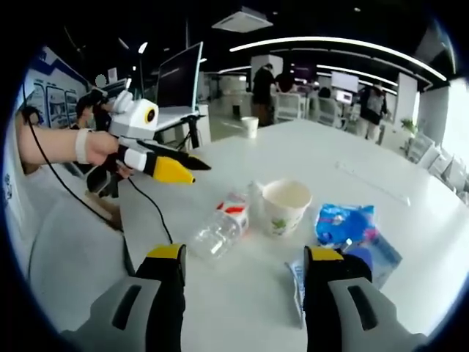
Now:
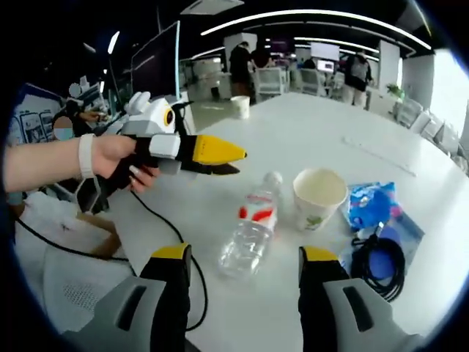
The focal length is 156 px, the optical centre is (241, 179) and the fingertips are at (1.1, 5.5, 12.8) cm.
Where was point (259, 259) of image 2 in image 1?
[223, 245]
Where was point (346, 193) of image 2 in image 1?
[310, 201]
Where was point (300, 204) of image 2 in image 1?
[265, 205]
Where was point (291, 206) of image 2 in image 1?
[263, 210]
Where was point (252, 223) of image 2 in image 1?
[224, 214]
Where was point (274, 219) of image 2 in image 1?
[244, 216]
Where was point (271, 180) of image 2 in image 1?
[254, 187]
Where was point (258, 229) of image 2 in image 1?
[227, 219]
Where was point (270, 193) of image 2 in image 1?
[245, 195]
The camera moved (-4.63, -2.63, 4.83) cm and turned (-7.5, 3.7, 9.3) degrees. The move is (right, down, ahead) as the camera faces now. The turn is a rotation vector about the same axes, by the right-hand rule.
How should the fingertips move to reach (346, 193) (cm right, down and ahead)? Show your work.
Match in image 1: (310, 201)
Lens distortion: too large to triangulate
Depth by eye ≈ 16.0 cm
Right of the camera ≈ 13.0 cm
Down from the camera ≈ 1.8 cm
From the fingertips = (right, down, depth) − fingertips = (13.0, 1.8, 16.0) − (1.1, 5.5, 12.8) = (11.9, -3.7, 3.2) cm
Between the fingers? no
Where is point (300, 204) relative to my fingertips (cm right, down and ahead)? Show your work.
Match in image 1: (265, 205)
Lens distortion: too large to triangulate
Depth by eye ≈ 17.5 cm
Right of the camera ≈ 7.1 cm
Down from the camera ≈ 3.1 cm
From the fingertips = (right, down, depth) − fingertips = (7.1, 3.1, 17.5) − (1.1, 5.5, 12.8) = (6.0, -2.4, 4.7) cm
Between the fingers? no
